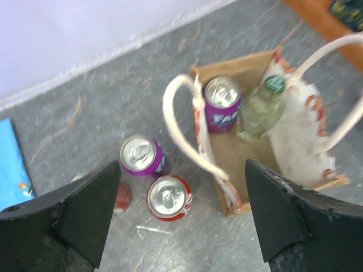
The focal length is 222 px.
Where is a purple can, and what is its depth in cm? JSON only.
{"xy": [142, 157], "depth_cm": 32.5}
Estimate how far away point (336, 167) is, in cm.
40.7
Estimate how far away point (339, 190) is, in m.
0.39
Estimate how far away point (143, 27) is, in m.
0.50
